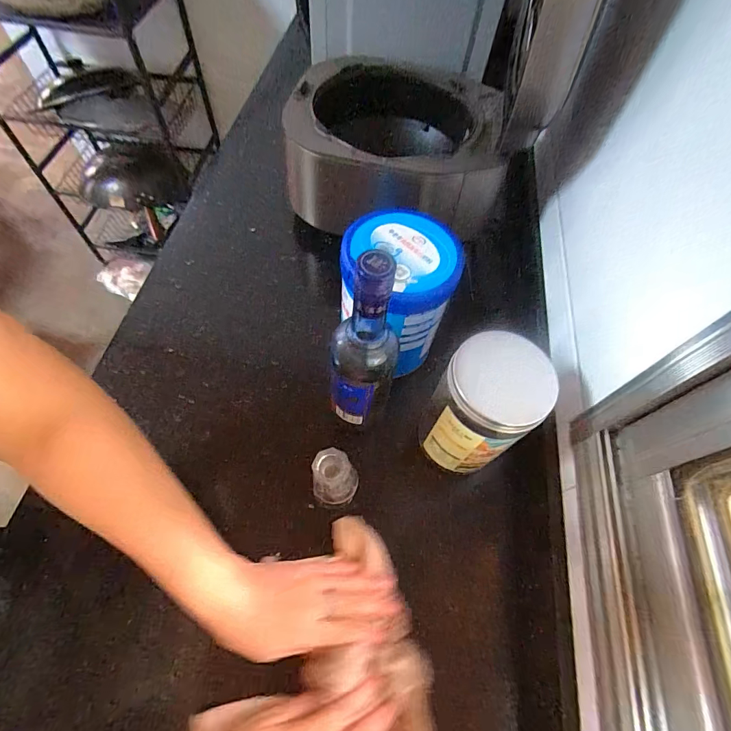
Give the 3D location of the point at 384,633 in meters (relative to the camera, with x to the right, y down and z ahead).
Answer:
(0.018, 0.261, 0.384)

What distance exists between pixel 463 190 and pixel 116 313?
5.025 feet

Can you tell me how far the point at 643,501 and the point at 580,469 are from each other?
60 millimetres

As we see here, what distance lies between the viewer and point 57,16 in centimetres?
84.4

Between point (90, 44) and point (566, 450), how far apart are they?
58.50 inches

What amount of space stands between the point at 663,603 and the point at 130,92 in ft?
5.124

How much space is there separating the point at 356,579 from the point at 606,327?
447mm

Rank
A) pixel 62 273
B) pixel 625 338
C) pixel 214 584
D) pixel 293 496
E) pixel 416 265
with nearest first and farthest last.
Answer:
pixel 214 584 → pixel 416 265 → pixel 625 338 → pixel 293 496 → pixel 62 273

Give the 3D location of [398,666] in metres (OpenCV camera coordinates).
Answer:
(0.029, 0.274, 0.359)

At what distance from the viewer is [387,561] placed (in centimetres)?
42.1

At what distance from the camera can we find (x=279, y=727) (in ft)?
1.080

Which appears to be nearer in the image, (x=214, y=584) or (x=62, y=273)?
(x=214, y=584)

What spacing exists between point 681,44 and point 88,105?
4.307 ft

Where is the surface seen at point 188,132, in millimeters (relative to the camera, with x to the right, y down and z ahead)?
(-622, -822, 1385)

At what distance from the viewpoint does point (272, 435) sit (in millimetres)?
575

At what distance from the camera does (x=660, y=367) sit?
31.1 centimetres

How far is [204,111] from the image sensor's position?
133.8 cm

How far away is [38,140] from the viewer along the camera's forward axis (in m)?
1.159

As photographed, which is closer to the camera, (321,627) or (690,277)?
(321,627)

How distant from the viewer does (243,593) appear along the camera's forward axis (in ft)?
1.138

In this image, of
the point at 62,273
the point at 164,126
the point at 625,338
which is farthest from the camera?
the point at 62,273

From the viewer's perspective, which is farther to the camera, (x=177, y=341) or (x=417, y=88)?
(x=417, y=88)

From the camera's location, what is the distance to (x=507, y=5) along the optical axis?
24.59 inches
